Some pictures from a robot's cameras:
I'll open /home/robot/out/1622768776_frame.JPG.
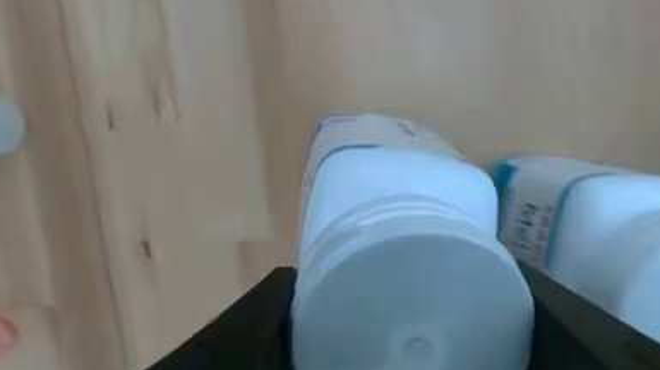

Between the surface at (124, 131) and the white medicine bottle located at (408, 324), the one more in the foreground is the white medicine bottle located at (408, 324).
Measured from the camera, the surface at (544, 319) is 8.2 cm away.
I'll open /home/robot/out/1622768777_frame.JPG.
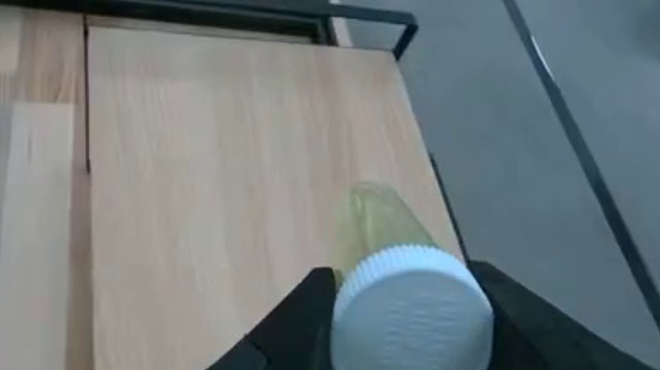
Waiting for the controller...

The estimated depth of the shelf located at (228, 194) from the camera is 29.6 cm.
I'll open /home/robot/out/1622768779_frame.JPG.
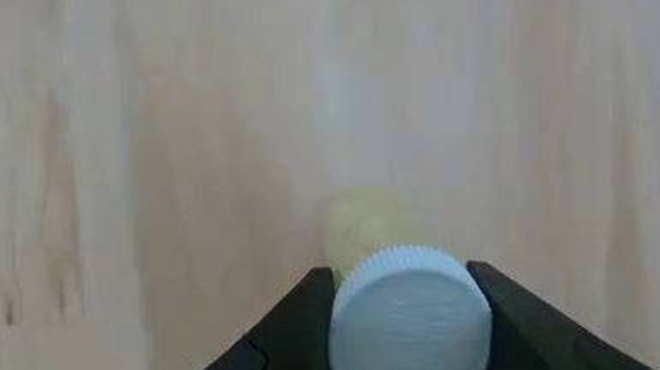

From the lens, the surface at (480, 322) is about 8.4 cm away.
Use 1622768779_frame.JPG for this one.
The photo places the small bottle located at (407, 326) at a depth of 8.4 cm.
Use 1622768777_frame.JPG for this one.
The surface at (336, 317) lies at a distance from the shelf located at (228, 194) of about 21.8 cm.
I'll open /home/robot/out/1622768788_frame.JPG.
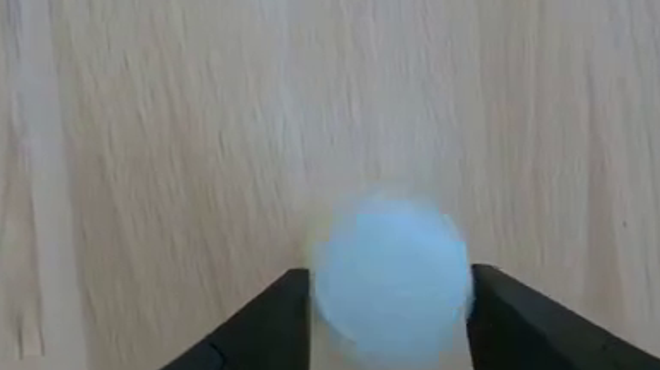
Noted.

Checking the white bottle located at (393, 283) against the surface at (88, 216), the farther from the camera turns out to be the surface at (88, 216).
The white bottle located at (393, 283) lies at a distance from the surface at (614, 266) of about 10.6 cm.
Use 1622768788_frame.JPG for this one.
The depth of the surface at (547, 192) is 16.2 cm.
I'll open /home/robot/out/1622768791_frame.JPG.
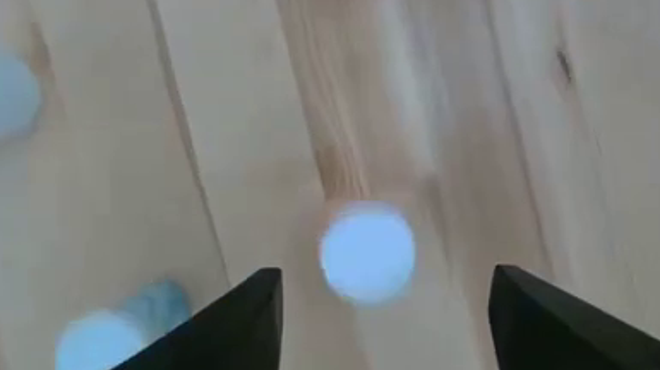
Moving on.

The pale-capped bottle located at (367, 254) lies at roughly 15.5 cm from the camera.
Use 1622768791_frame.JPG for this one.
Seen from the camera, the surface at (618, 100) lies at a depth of 21.9 cm.
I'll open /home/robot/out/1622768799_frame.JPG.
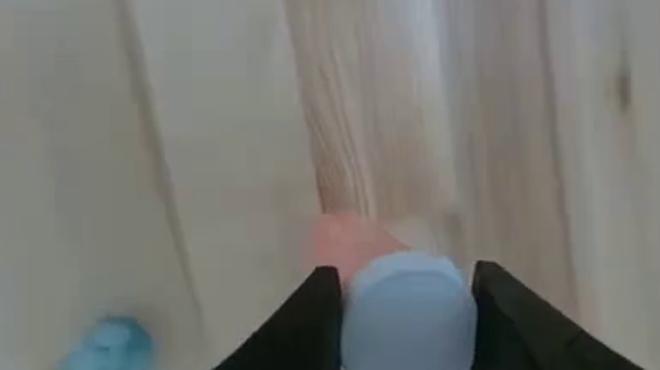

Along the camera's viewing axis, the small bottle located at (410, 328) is 9.2 cm out.
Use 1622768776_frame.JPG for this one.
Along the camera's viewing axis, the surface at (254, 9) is 31.1 cm out.
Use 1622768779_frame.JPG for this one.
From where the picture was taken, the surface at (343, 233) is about 15.8 cm away.
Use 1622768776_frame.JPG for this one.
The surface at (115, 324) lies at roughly 33.3 cm from the camera.
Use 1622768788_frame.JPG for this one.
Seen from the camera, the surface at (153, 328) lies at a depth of 14.5 cm.
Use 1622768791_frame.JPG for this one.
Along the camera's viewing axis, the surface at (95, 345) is 15.1 cm out.
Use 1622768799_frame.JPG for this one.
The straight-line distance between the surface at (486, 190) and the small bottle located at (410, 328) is 10.1 cm.
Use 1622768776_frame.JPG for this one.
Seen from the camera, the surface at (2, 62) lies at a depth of 30.7 cm.
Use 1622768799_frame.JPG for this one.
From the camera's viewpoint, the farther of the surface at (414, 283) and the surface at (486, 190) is the surface at (486, 190).
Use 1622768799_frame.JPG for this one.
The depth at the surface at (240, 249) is 17.9 cm.
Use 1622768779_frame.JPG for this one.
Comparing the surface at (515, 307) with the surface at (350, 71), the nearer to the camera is the surface at (515, 307).
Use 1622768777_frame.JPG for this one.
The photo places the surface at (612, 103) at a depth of 223.6 cm.
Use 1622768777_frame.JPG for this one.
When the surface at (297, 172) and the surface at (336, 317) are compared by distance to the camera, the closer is the surface at (336, 317).
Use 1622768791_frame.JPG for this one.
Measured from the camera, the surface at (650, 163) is 21.9 cm away.
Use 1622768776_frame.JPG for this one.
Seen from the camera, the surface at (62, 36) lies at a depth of 30.7 cm.
